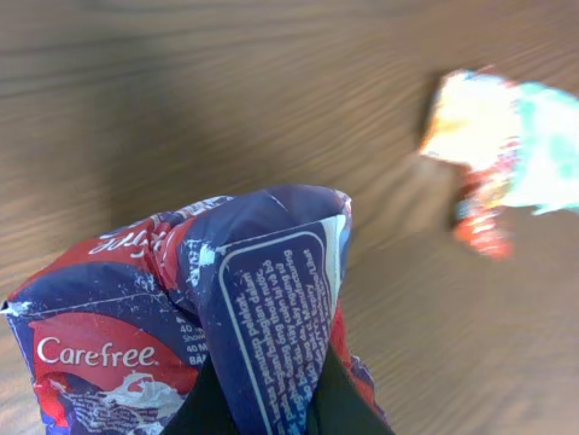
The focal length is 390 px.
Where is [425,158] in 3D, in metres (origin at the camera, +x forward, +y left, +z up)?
(0.364, -0.122, 0.053)

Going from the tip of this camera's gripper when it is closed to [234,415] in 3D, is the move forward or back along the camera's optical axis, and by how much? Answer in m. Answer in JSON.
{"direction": "back", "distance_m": 0.036}

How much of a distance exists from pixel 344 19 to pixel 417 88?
3.75 inches

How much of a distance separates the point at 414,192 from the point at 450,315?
4.23 inches

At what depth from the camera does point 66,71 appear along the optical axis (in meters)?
0.264

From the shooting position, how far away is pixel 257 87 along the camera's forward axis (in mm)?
318

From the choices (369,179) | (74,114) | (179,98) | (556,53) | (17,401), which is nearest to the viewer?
(17,401)

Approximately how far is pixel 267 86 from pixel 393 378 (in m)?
0.250

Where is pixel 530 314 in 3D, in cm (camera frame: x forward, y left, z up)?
(36.6, -21.5, -8.7)

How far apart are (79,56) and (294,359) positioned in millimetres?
291

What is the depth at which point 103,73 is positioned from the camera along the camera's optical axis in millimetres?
274

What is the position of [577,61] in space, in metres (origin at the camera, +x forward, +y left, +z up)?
(0.488, -0.342, 0.187)

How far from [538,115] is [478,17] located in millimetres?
128

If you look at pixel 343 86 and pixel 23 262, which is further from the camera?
pixel 343 86

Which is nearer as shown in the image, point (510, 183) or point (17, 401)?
point (17, 401)

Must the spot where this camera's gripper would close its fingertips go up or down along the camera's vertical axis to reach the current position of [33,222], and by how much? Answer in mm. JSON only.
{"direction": "up", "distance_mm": 31}

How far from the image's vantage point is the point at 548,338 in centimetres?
36.7

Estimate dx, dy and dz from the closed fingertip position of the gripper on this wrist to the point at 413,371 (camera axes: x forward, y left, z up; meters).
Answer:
(0.214, -0.102, -0.084)

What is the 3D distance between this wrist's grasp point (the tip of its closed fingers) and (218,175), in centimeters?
20.9

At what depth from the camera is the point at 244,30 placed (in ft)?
1.071

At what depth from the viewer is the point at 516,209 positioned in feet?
1.285

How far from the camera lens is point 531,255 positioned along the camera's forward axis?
384 millimetres

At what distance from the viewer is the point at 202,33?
31.1cm

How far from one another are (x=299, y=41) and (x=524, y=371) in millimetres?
345

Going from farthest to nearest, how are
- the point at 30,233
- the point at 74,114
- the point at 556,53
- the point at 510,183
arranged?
the point at 556,53
the point at 510,183
the point at 74,114
the point at 30,233

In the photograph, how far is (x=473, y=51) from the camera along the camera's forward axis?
1.394ft

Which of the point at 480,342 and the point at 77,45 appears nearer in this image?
the point at 77,45
